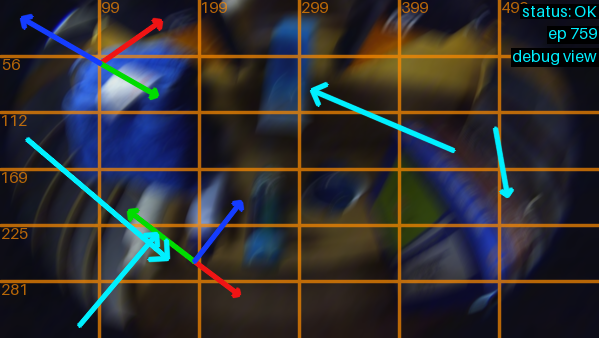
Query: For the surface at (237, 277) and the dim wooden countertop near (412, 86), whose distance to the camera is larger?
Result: surface at (237, 277)
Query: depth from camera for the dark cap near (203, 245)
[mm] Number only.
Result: 160
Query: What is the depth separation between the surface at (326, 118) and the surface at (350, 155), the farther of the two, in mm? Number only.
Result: 46
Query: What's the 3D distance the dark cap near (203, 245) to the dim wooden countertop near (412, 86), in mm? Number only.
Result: 294
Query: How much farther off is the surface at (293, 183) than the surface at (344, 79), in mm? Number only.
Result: 108
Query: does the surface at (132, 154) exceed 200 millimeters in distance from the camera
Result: no
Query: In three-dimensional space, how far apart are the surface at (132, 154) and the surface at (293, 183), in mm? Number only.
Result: 209
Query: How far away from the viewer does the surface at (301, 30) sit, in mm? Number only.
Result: 120
